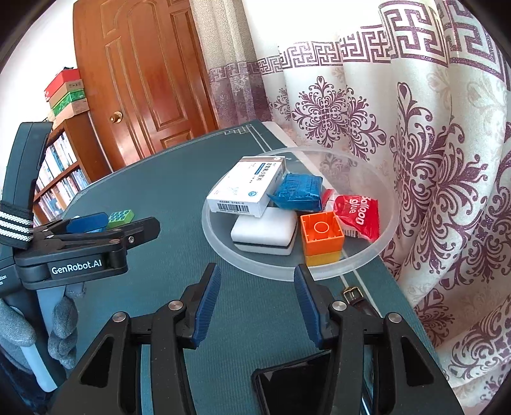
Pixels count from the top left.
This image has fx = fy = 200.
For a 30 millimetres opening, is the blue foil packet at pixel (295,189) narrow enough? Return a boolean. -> false
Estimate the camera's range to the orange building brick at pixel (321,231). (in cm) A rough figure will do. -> 16 centimetres
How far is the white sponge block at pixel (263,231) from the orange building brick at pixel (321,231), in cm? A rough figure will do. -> 5 centimetres
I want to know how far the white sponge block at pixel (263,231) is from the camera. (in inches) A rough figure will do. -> 7 inches
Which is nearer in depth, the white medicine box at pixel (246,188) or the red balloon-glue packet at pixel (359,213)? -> the red balloon-glue packet
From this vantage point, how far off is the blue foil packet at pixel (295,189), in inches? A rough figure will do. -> 8 inches
